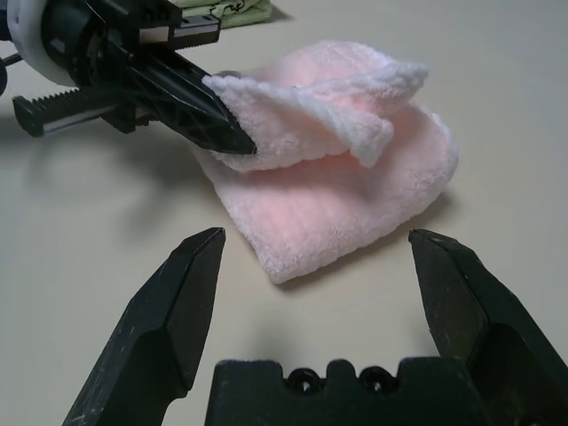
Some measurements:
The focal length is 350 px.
Question: In this picture, how far from the camera is the towel at (367, 182), in metres?
Answer: 0.193 m.

Question: I'm curious how wide the towel at (367, 182) is. Use metres.
Answer: It's about 0.128 m across.

